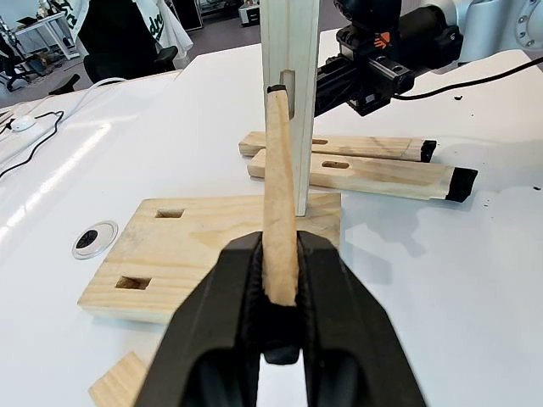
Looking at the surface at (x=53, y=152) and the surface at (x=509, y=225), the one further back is the surface at (x=53, y=152).
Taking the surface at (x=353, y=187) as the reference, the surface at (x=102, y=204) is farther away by 9.6 cm.
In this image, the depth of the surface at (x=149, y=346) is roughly 22.3 cm.
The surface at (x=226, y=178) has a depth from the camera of 34.9 cm.
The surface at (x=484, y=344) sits 17.4 cm from the camera.
